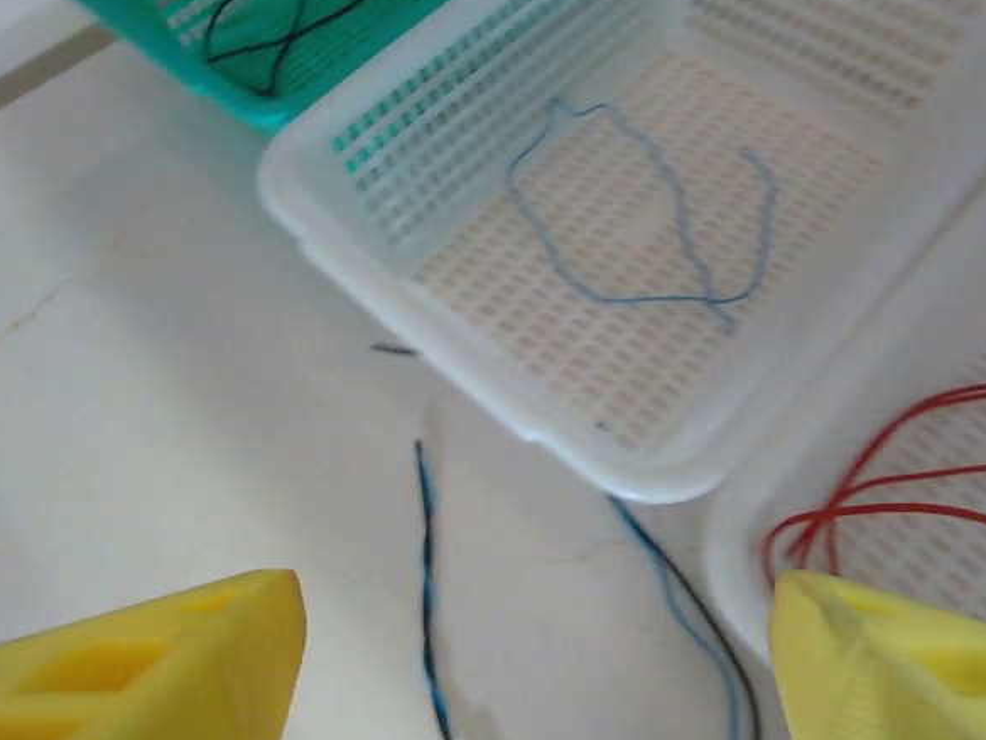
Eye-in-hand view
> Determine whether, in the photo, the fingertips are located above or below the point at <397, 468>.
Below.
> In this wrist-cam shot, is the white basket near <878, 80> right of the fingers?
Yes.
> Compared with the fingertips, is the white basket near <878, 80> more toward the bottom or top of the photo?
Top.
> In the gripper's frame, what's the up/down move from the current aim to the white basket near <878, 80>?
48mm up.
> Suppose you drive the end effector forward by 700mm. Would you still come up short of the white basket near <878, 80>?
No.
